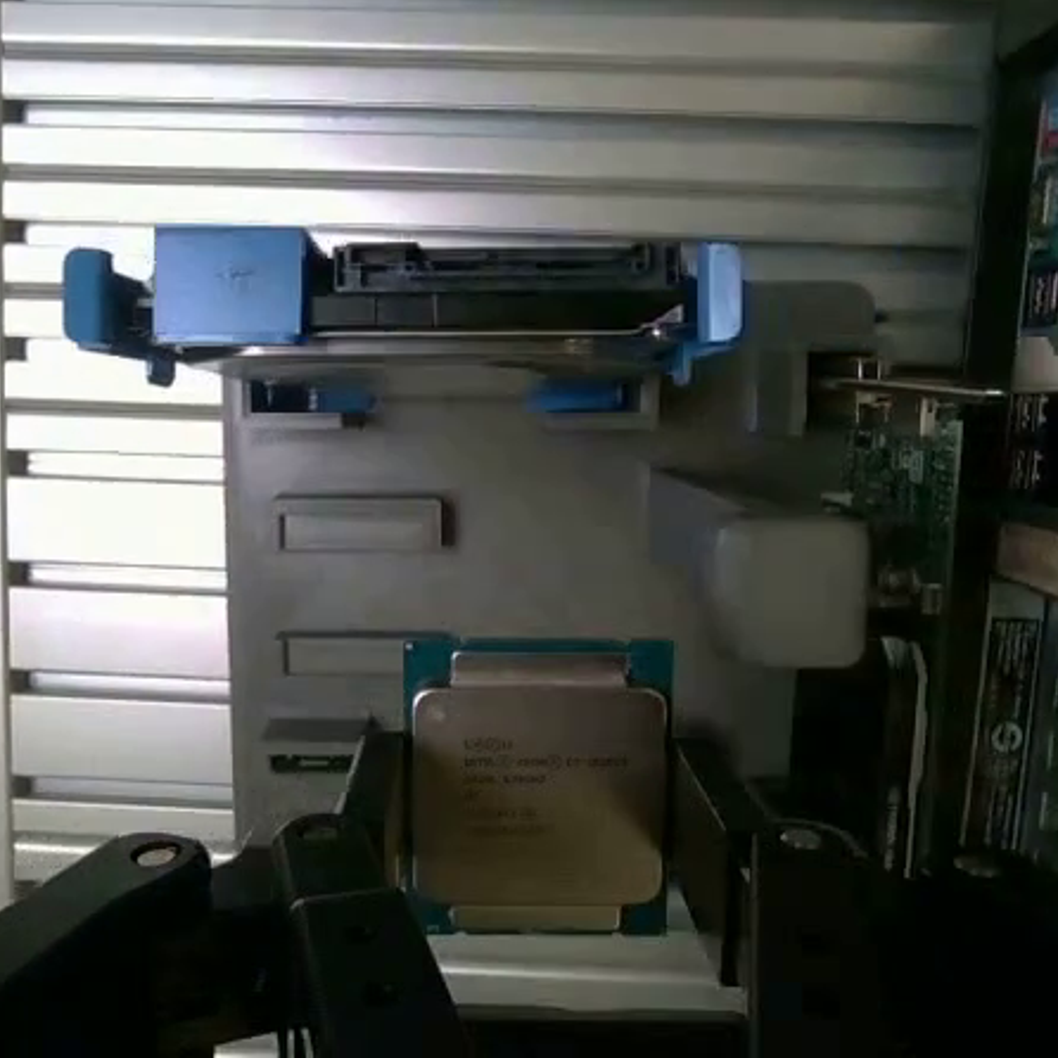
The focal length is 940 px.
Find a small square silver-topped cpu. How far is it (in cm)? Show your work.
Position in the image: (537, 774)
Opposite edges: (538, 684), (538, 907)
Apparent span = 907 - 684 = 223 px
Actual span ≈ 3.3 cm
Distance = focal length * actual span / apparent span = 940 * 3.3 / 223 = 13.9 cm
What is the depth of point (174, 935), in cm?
9.3
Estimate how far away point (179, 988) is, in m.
0.094
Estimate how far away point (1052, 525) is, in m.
0.269
